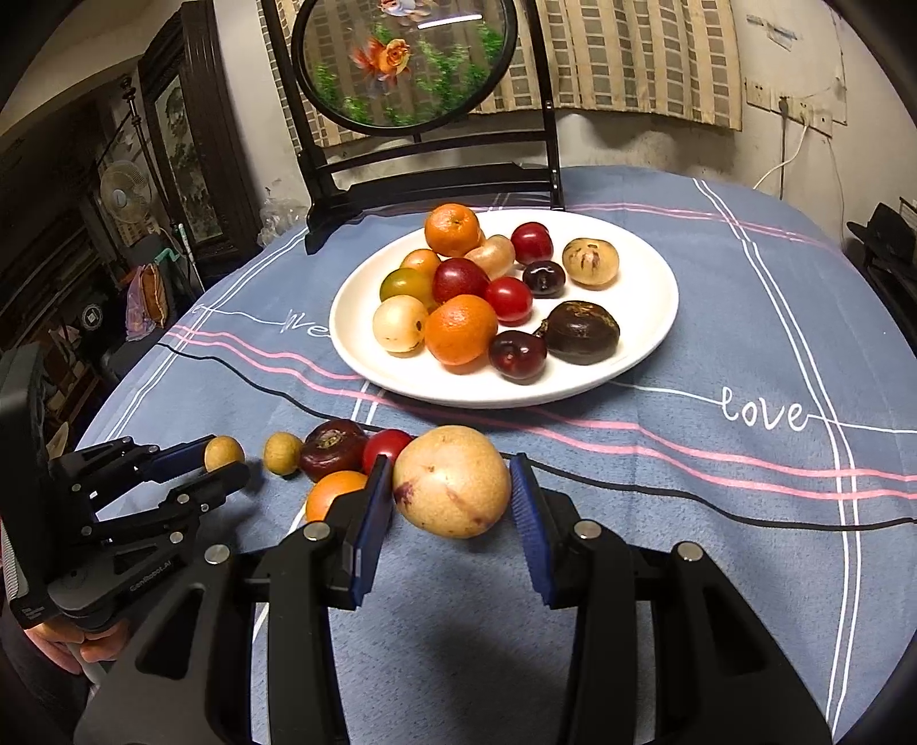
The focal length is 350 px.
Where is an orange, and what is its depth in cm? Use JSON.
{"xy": [463, 324], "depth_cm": 19.5}
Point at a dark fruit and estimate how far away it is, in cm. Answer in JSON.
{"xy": [517, 353], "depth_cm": 18.7}
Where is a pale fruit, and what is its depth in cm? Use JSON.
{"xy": [450, 479], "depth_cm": 10.5}
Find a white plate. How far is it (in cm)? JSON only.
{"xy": [641, 298], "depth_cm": 22.0}
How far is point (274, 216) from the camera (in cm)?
127.7
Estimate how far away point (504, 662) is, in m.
0.105
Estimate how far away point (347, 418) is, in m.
0.218
